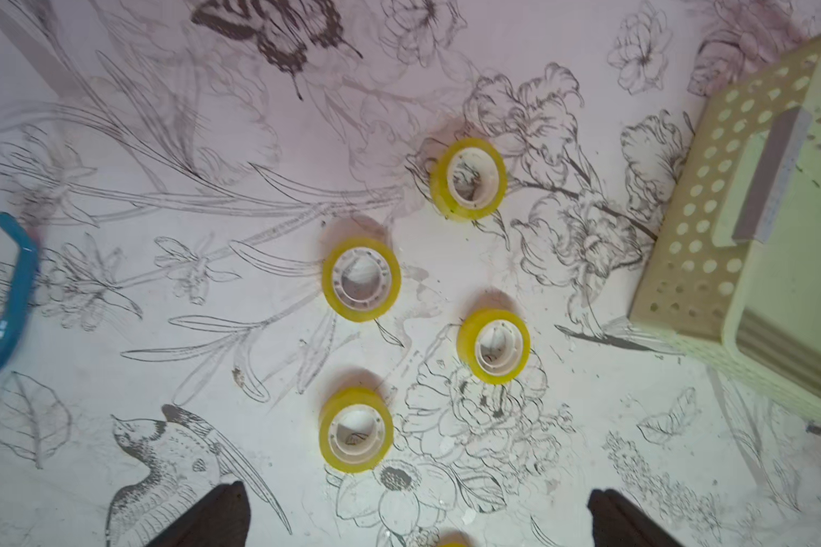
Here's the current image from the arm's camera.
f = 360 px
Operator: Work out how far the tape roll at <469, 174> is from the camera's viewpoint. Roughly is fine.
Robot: 25 cm
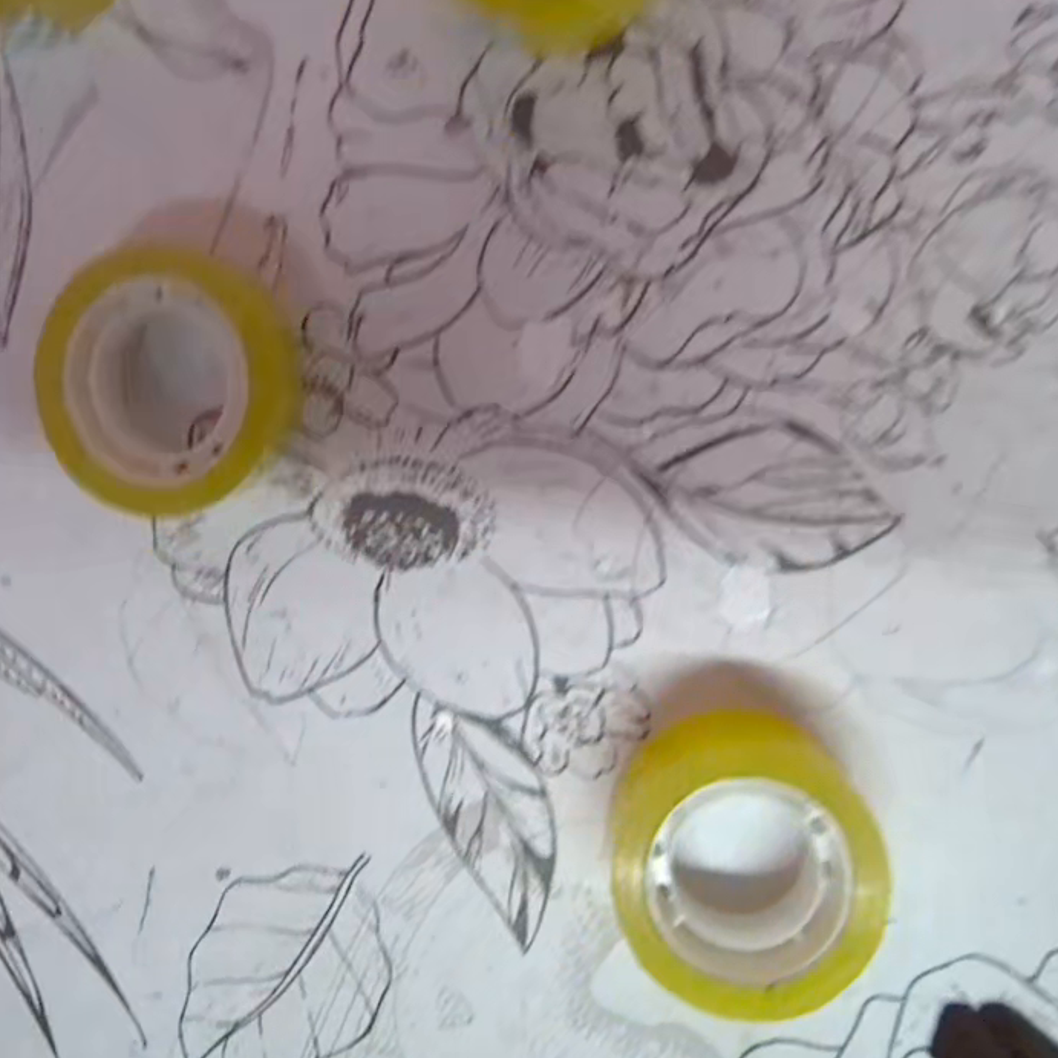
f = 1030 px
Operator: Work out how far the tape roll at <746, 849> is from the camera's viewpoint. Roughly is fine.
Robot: 20 cm
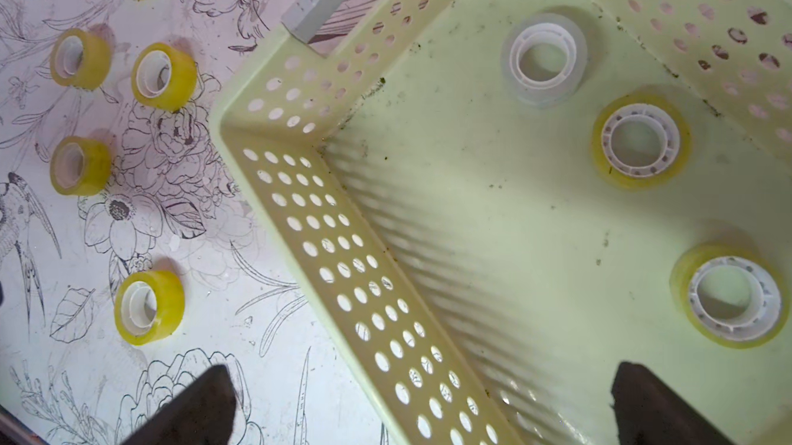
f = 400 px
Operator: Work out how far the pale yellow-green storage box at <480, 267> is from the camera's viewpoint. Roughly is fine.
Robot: 24 cm
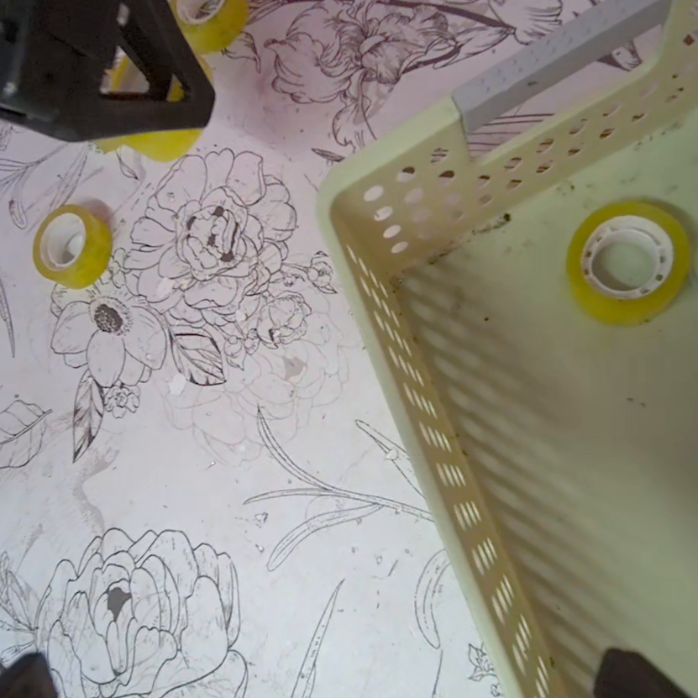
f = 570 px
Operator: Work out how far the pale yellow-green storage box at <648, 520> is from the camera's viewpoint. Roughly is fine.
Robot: 24 cm
